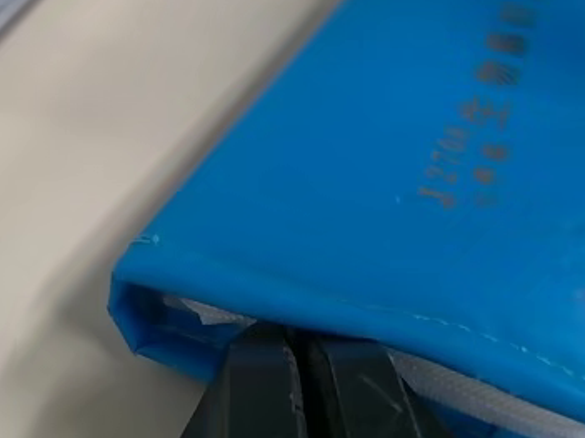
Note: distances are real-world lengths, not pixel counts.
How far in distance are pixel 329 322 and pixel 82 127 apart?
0.089m

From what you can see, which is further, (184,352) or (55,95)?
(55,95)

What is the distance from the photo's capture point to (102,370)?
0.348 ft

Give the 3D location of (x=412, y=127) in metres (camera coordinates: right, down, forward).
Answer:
(0.023, -0.017, 0.131)

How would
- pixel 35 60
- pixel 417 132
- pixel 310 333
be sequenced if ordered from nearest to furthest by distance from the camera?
pixel 310 333 → pixel 417 132 → pixel 35 60

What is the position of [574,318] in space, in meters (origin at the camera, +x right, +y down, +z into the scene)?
(0.038, 0.014, 0.093)

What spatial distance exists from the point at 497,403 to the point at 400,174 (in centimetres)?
4.3

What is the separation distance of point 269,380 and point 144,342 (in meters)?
0.041

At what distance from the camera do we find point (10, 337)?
4.22 inches

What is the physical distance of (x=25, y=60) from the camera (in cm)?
16.2

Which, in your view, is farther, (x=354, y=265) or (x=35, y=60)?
(x=35, y=60)

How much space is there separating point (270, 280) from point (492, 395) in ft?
0.116

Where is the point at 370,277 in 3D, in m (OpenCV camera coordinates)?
(0.011, 0.008, 0.093)

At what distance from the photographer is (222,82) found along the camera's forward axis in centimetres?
17.1

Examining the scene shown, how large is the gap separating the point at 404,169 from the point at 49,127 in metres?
0.080

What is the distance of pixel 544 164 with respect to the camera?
4.92 inches

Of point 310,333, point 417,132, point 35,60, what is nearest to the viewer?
point 310,333

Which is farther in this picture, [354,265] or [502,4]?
[502,4]

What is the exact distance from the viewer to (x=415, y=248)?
10.1 cm

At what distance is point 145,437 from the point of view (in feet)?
0.326

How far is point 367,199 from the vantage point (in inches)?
4.35

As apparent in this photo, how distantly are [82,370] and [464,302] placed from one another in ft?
0.202

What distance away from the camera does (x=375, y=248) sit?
0.099 meters
